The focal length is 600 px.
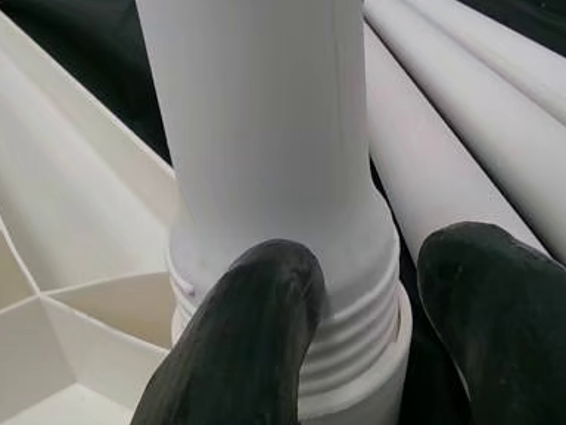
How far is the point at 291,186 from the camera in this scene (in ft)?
0.317

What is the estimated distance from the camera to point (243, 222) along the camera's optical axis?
0.099m

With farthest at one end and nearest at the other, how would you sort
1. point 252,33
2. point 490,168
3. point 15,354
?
point 490,168, point 15,354, point 252,33

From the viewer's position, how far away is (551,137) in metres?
0.200

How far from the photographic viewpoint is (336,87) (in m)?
0.089

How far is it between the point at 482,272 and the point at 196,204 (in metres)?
0.048

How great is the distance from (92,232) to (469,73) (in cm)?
17.2

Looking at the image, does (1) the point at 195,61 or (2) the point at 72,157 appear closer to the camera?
(1) the point at 195,61

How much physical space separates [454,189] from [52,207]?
0.516 ft

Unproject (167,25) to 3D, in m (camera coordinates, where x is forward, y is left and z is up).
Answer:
(0.084, 0.016, 0.026)

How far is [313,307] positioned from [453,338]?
0.069ft

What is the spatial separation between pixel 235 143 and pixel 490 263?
0.041m

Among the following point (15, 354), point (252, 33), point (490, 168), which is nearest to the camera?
point (252, 33)

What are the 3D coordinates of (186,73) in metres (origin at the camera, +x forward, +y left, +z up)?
(0.087, 0.014, 0.020)

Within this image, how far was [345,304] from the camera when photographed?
0.107m

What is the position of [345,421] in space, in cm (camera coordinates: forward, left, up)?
(11.4, -1.2, -3.9)

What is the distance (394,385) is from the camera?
0.120 meters

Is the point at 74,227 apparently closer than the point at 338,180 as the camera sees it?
No

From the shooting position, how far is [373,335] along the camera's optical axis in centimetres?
11.4

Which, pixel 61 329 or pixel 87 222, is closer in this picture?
pixel 61 329

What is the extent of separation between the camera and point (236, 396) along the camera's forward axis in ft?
0.206

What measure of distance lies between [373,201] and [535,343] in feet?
0.164

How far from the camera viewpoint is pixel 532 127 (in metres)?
0.208
